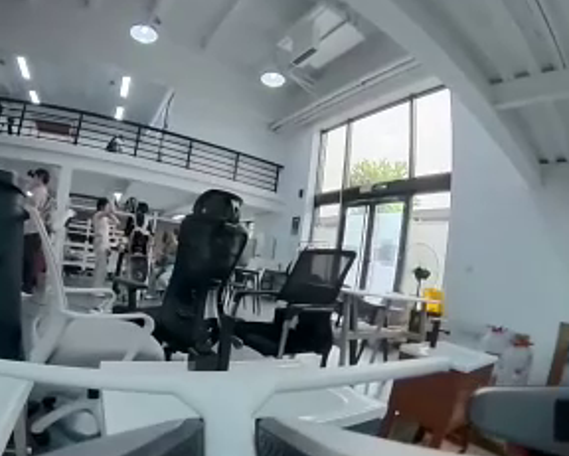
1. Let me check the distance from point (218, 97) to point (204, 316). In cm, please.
618 centimeters
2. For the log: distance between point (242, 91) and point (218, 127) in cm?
110 centimeters
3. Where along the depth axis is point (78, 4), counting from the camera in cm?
412 centimeters
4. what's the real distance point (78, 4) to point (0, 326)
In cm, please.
633 centimeters
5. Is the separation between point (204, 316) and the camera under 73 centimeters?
nope
